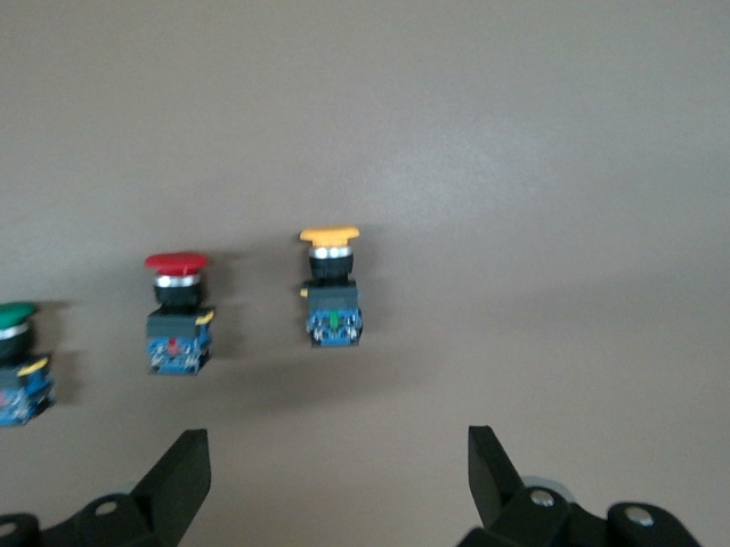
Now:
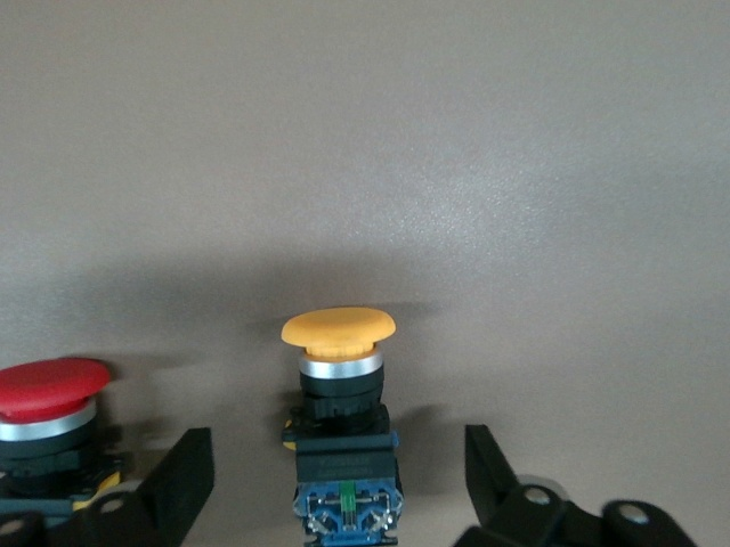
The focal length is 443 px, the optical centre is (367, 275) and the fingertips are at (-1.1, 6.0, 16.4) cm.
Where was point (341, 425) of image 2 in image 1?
[330, 281]
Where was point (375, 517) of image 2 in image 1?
[348, 331]
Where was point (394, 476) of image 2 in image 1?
[357, 308]
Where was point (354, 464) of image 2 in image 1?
[336, 302]
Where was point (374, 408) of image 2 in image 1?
[348, 276]
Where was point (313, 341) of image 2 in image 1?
[316, 237]
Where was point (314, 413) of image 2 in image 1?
[316, 275]
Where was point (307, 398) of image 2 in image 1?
[313, 269]
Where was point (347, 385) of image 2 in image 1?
[333, 262]
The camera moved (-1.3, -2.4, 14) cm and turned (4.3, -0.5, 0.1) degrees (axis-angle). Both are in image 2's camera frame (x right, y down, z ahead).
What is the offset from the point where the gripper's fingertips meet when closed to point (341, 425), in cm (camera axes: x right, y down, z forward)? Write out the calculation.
Same point in image 1: (330, 281)
Lens distortion: small
Without the rotation = (330, 281) rotated by (-4.3, 0.5, -0.1) degrees = (334, 314)
Parallax in y = 314 - 425 = -111 px
Pixels from centre = 314 - 275 = 39 px
Depth = (focal length · move down - pixels from centre · move ahead) / parallax = (443 · (-2.4) - 39 · 14) / (-111) = (-1063.2 - 546) / (-111) = -1609.2 / (-111) = 14.5 cm
Right of the camera = (x - centre x) · depth / focal length = (341 - 367) · 14.5 / 443 = -0.9 cm
Down from the camera = (y - centre y) · depth / focal length = (425 - 275) · 14.5 / 443 = 4.9 cm
From the fingertips = (right, down, depth) - fingertips = (-0.9, 4.9, 14.5) - (-1.1, 6.0, 16.4) = (0.2, -1.1, -1.9) cm
Between the fingers? maybe
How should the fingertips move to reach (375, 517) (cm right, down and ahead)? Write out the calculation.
Same point in image 1: (348, 331)
Lens distortion: small
Without the rotation = (348, 331) rotated by (-4.3, 0.5, -0.1) degrees = (352, 365)
Parallax in y = 365 - 517 = -152 px
Pixels from centre = 365 - 275 = 90 px
Depth = (focal length · move down - pixels from centre · move ahead) / parallax = (443 · (-2.4) - 90 · 14) / (-152) = (-1063.2 - 1260) / (-152) = -2323.2 / (-152) = 15.3 cm
Right of the camera = (x - centre x) · depth / focal length = (375 - 367) · 15.3 / 443 = 0.3 cm
Down from the camera = (y - centre y) · depth / focal length = (517 - 275) · 15.3 / 443 = 8.4 cm
From the fingertips = (right, down, depth) - fingertips = (0.3, 8.4, 15.3) - (-1.1, 6.0, 16.4) = (1.4, 2.4, -1.1) cm
Between the fingers? no
